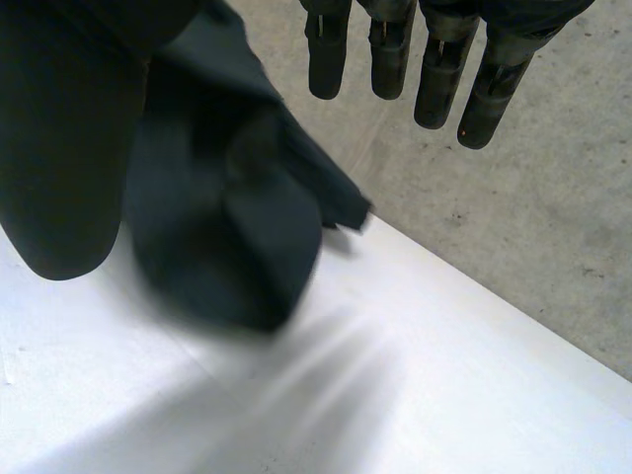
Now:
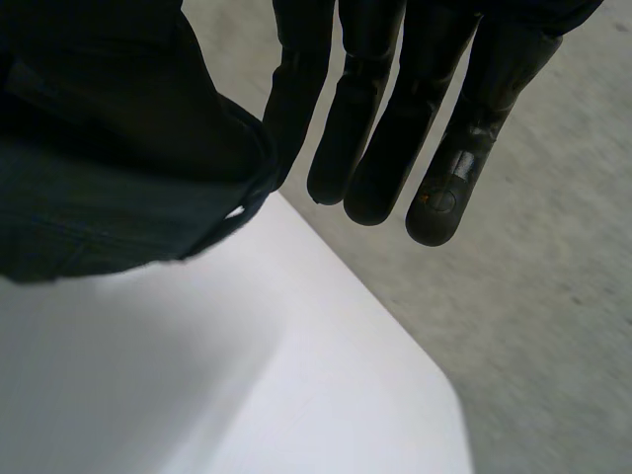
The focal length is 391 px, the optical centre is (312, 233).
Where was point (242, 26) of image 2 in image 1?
[394, 146]
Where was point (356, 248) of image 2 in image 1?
[544, 303]
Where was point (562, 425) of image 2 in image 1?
out of view
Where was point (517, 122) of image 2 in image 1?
out of view
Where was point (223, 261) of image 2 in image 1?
[452, 331]
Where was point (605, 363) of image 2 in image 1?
out of view
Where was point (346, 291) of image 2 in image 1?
[550, 345]
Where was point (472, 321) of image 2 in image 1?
out of view
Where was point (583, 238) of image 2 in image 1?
out of view
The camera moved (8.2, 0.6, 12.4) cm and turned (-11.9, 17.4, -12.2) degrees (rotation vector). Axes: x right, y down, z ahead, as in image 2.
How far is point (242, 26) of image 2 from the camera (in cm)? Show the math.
In image 1: (394, 146)
Lens distortion: small
Corrected for the turn = (394, 146) rotated by (11.9, -17.4, 12.2) degrees = (302, 67)
Disparity in x = 302 − 242 = 60 px
Pixels from centre = 302 − 312 = -10 px
Depth = (focal length × move right − pixels from centre × move ahead) ÷ disparity = (391 × 8.2 − (-10) × 12.4) ÷ 60 = (3206.2 − (-124)) ÷ 60 = 3330.2 ÷ 60 = 55.5 cm
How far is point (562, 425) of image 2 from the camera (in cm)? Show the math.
In image 1: out of view, so can't triangulate
Estimated depth ≈ 56.4 cm
